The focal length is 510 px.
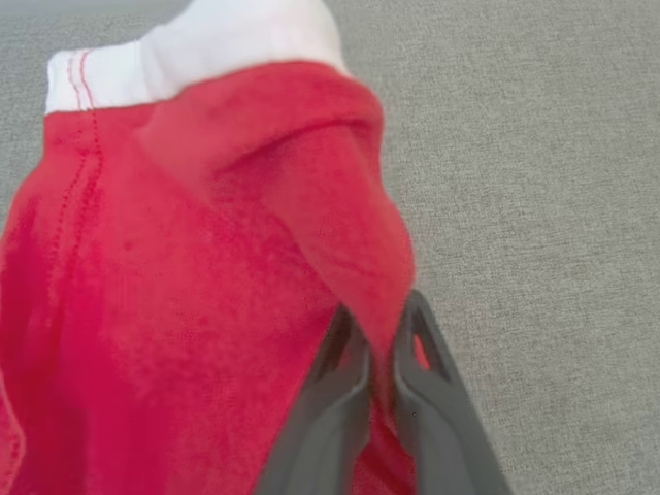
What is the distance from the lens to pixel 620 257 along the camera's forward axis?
22.0 cm

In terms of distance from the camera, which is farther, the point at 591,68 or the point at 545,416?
the point at 591,68

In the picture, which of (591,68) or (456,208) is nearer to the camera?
(456,208)

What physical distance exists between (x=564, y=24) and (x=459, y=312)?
7.75 inches

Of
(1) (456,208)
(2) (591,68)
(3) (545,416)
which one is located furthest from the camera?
(2) (591,68)

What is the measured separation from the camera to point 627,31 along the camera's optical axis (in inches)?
11.24

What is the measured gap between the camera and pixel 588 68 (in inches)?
10.61

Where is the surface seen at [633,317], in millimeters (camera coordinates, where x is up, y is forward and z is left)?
(-31, 209, -134)

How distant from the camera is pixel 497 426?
0.634 feet

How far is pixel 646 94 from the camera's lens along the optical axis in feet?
0.862

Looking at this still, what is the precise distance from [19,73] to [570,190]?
0.286m

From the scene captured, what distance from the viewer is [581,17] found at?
0.288m

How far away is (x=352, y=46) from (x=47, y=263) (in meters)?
0.190

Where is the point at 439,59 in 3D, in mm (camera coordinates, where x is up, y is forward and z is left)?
(103, 271, -60)

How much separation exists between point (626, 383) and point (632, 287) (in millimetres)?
44

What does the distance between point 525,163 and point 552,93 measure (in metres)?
0.052

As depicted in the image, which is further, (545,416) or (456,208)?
(456,208)

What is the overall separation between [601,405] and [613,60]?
7.79 inches

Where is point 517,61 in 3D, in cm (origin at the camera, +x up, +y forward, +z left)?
(10.4, 27.0, -10.4)

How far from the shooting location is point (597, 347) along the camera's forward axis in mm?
204

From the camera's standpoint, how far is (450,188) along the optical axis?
0.234 metres

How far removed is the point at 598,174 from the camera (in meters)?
0.238

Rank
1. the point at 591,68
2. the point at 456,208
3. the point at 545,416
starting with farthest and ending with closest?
1. the point at 591,68
2. the point at 456,208
3. the point at 545,416
